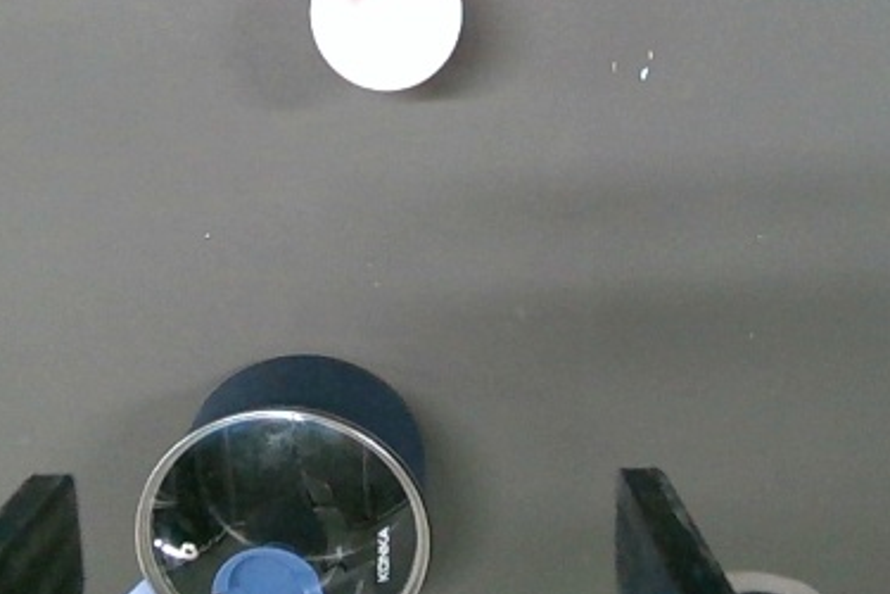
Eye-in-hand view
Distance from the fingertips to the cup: 38 cm.
